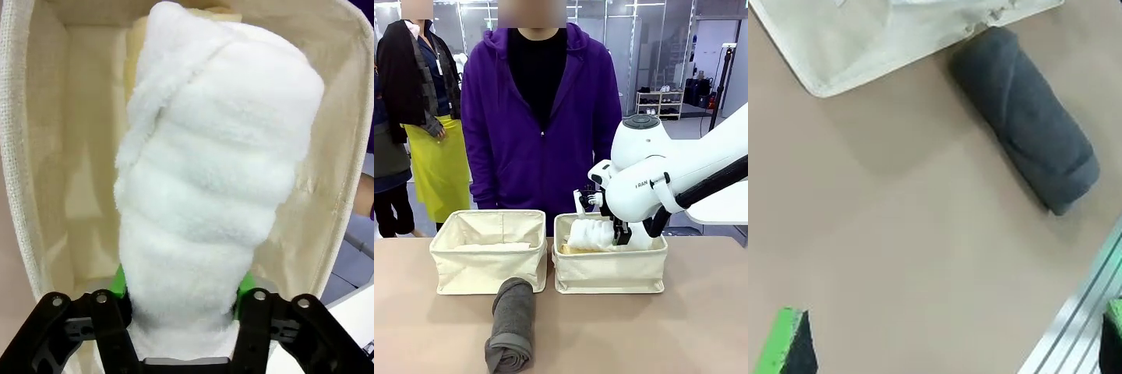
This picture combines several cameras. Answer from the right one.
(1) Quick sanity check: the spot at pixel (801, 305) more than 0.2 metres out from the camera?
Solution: yes
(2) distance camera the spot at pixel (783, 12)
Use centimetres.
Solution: 42.4 centimetres from the camera.
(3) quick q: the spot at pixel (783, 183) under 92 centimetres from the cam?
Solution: yes
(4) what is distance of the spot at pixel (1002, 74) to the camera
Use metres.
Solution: The spot at pixel (1002, 74) sits about 0.540 metres away.
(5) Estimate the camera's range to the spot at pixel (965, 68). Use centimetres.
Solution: Its depth is about 55.8 centimetres.
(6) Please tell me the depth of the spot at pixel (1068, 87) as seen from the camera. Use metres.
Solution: It's 0.744 metres away.
